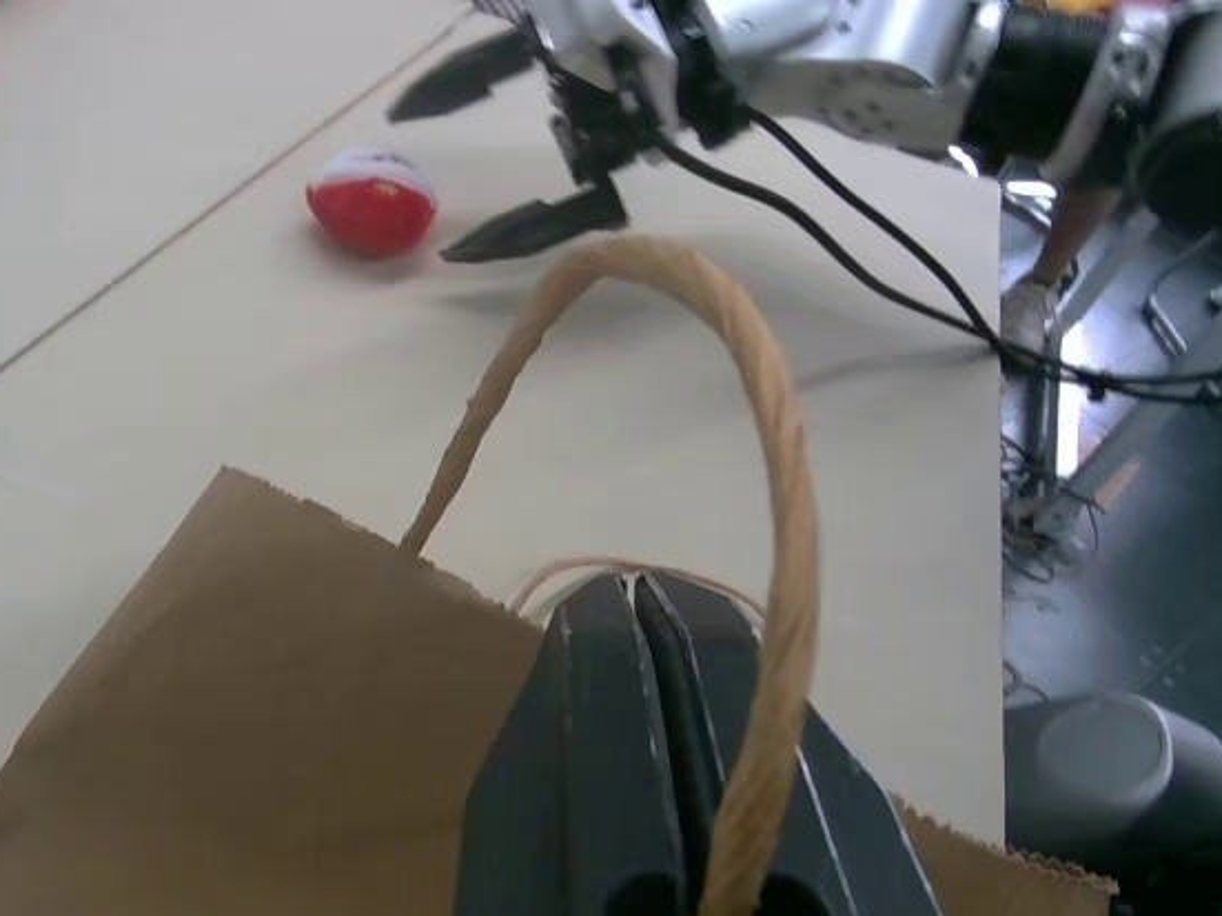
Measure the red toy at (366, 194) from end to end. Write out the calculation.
True size: about 5.5 cm
Edge pixels: (332, 160), (416, 244)
Apparent size = sqrt((416 - 332)^2 + (244 - 160)^2) = 119 px
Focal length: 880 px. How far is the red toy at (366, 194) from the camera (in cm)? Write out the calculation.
Depth = focal length * true size / apparent size = 880 * 5.5 / 119 = 40.7 cm
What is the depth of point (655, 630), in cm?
7.7
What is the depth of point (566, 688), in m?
0.069
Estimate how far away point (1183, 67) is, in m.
0.327
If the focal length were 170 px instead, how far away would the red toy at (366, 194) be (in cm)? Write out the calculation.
Depth = focal length * true size / apparent size = 170 * 5.5 / 119 = 7.9 cm
